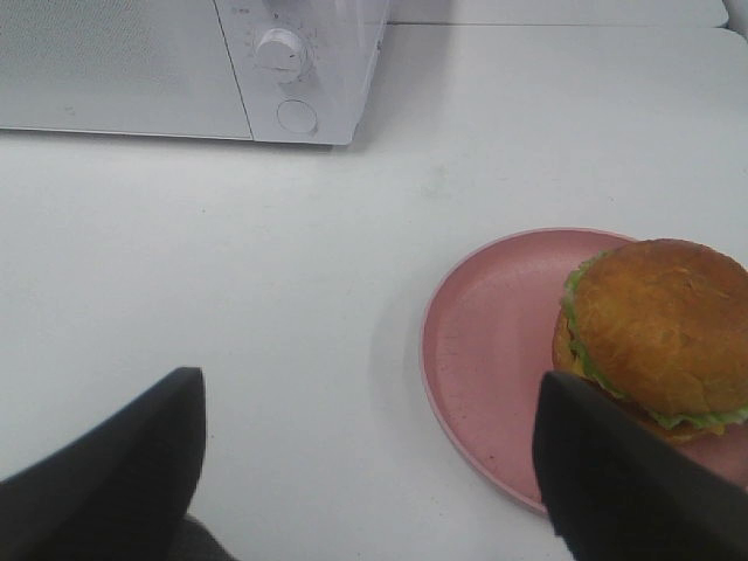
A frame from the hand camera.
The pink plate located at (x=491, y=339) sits 39.5 centimetres from the camera.
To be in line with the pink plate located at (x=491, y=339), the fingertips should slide 8.4 centimetres to the right.
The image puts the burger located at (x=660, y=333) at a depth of 28.8 centimetres.
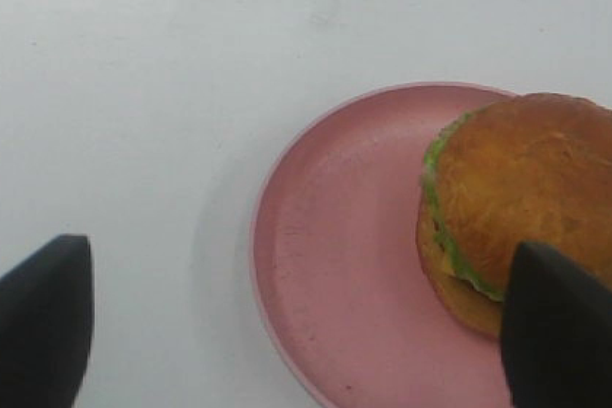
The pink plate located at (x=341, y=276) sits 36.7 centimetres from the camera.
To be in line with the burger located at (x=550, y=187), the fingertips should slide 9.7 centimetres to the right.
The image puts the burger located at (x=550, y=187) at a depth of 28.0 centimetres.
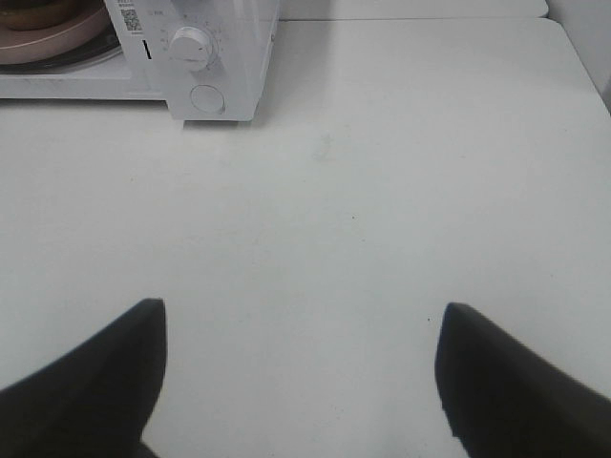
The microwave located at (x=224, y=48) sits 45.1 centimetres from the camera.
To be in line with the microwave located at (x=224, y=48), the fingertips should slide 6.8 centimetres to the left.
